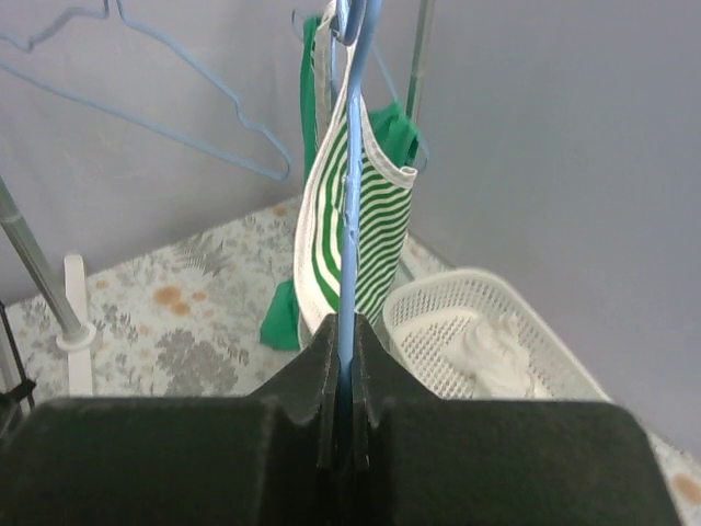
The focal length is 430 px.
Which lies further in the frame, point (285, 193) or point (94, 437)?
point (285, 193)

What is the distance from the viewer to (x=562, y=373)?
2.131ft

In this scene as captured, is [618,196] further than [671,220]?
Yes

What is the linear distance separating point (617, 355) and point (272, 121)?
29.67 inches

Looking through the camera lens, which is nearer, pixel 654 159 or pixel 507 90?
pixel 654 159

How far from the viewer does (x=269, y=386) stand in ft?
0.277

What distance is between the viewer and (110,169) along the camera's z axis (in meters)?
0.722

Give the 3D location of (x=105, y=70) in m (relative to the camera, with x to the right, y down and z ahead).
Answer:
(-0.365, -0.293, 0.633)

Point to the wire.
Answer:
(348,209)

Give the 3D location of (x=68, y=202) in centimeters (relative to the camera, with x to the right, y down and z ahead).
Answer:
(-47.0, -10.9, 70.9)

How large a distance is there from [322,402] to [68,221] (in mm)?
816

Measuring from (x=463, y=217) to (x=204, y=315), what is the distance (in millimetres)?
508

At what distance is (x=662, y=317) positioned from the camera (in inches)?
23.97

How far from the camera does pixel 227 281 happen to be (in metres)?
0.789

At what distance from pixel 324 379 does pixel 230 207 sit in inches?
35.16

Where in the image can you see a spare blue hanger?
(200, 145)

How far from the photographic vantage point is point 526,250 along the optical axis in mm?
747

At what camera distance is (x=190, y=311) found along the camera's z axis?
73.4 centimetres

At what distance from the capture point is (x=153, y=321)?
2.340ft
